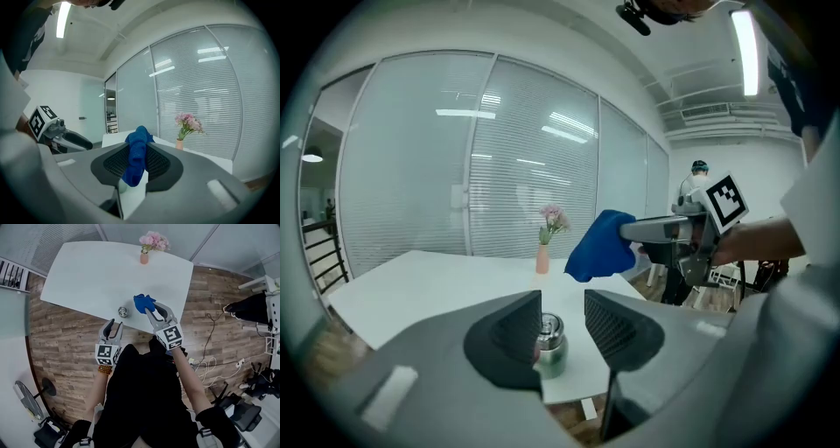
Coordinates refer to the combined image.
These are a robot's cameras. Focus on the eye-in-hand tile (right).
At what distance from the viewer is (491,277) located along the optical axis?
17.85 inches

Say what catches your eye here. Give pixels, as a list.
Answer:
- container (550, 346)

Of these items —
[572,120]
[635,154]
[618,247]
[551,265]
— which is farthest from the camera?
[635,154]

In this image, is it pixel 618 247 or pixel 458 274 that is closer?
pixel 618 247

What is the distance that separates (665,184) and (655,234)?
8.591ft

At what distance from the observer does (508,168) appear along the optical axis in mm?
811

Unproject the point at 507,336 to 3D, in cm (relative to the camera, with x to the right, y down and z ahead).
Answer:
(-3.3, 6.7, 6.2)

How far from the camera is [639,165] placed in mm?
1499

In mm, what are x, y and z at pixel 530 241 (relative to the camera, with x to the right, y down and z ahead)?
(-233, 129, 977)

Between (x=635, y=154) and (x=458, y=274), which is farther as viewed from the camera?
(x=635, y=154)

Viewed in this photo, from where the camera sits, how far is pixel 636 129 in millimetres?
1406

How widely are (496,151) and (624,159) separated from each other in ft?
4.353

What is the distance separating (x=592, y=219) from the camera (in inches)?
48.78

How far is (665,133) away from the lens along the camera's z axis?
1771 millimetres

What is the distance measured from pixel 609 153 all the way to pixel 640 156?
0.671 meters

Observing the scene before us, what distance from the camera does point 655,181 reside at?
5.795 feet

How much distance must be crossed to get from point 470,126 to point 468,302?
976 millimetres

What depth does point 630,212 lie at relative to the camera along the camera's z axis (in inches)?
59.81
